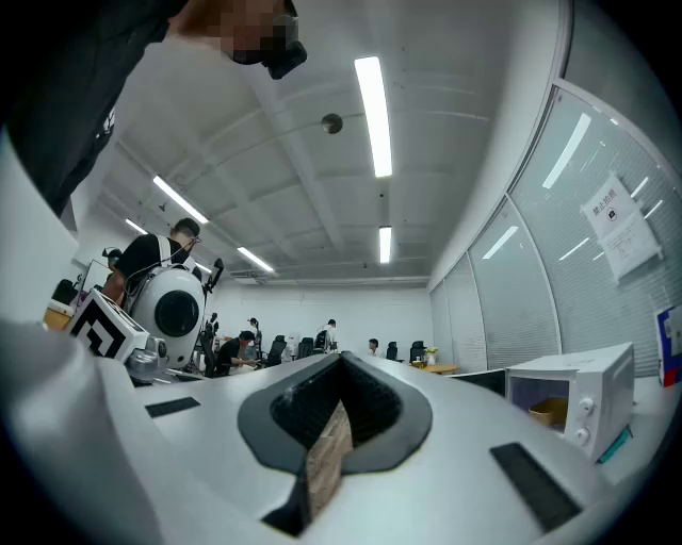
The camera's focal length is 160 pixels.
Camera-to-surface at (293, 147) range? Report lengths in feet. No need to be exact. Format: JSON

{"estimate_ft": 7}

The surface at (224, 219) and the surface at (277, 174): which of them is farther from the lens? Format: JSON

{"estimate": "surface at (224, 219)"}

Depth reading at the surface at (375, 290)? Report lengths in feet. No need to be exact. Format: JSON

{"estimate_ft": 14}

